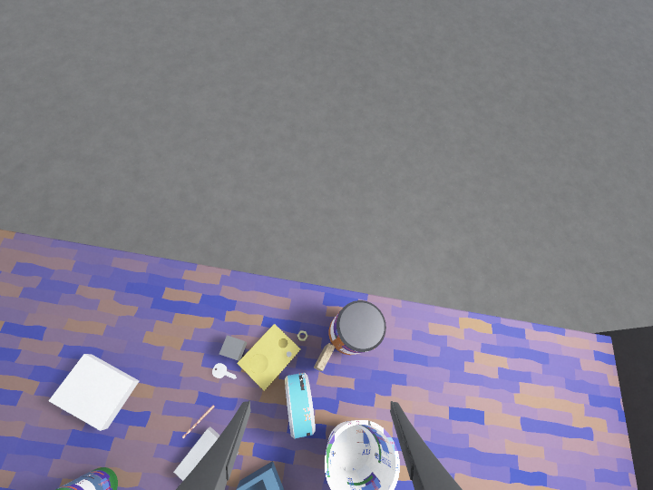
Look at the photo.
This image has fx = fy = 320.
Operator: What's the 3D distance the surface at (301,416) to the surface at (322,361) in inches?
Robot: 3 in
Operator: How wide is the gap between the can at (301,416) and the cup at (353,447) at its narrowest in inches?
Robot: 1 in
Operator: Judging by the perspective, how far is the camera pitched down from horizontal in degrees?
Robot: 68 degrees
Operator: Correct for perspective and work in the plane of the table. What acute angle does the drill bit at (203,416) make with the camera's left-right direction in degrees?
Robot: 47 degrees
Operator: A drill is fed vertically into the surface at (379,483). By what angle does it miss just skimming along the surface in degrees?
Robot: 8 degrees
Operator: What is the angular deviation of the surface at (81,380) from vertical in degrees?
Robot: 90 degrees
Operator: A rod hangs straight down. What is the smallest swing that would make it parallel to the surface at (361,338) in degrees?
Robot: 90 degrees
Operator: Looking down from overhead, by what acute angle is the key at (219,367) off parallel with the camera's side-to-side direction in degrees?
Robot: 22 degrees
